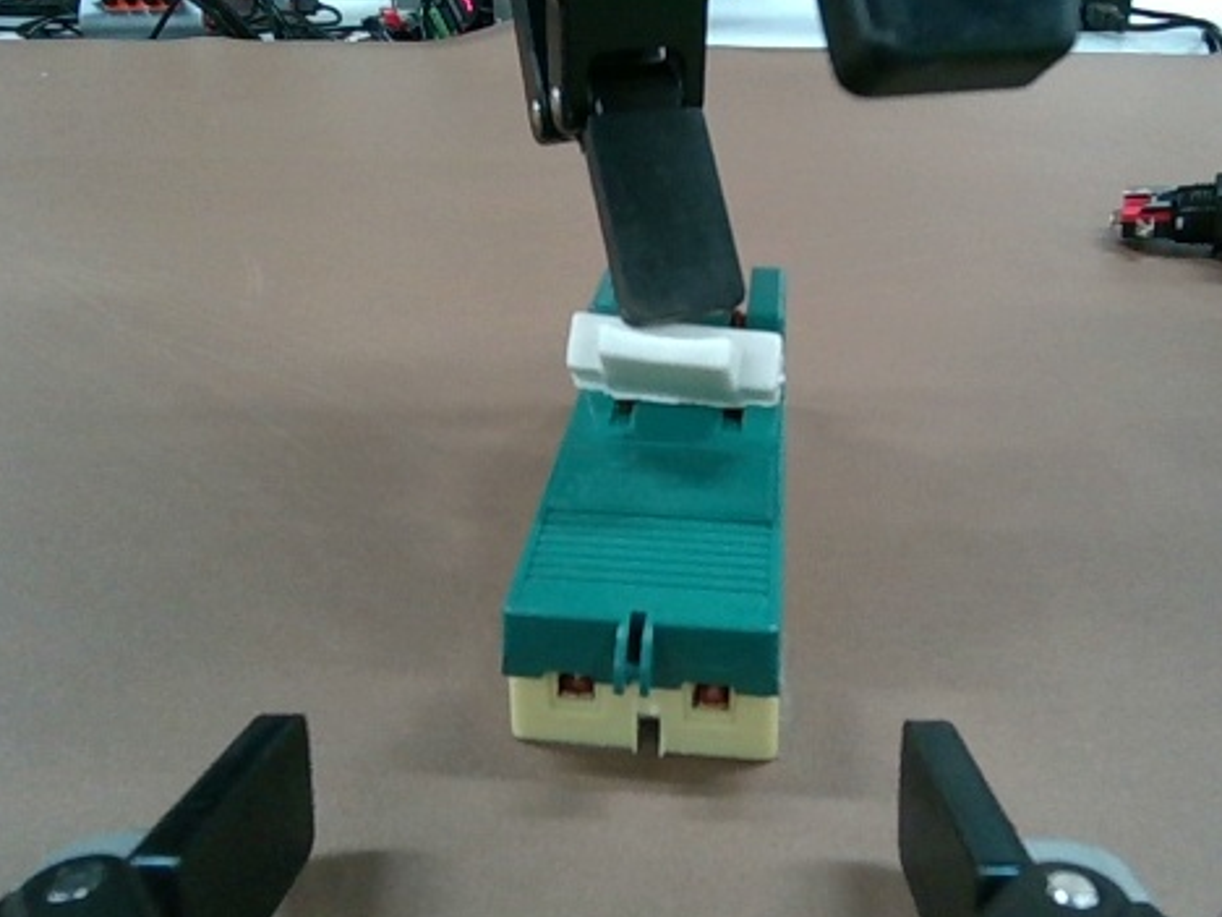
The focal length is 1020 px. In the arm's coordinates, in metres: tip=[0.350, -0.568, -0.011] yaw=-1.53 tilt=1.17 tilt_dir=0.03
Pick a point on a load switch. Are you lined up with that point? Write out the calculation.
Load switch: pixel (648, 539)
Spot straight below the gripper: (605, 778)
Error right in the image ≈ 0.008 m
Error up in the image ≈ 0.022 m
Image right, in the arm's axes = (cos(yaw), sin(yaw)) = (cos(-1.53), sin(-1.53)) = (0.041, -0.999)
Image up, in the arm's axes = (-sin(yaw), cos(yaw)) = (0.999, 0.041)
Move = error right × image right + error up × image up = 0.008 × (0.041, -0.999) + 0.022 × (0.999, 0.041) = (0.022, -0.007) m
New position = tip + move = (0.350, -0.568) + (0.022, -0.007) = (0.372, -0.575) m
Length of the move = √(0.022² + (-0.007)²) = 0.023 m
Lined up (within 0.02 m)? 0.023 ≥ 0.02, so no
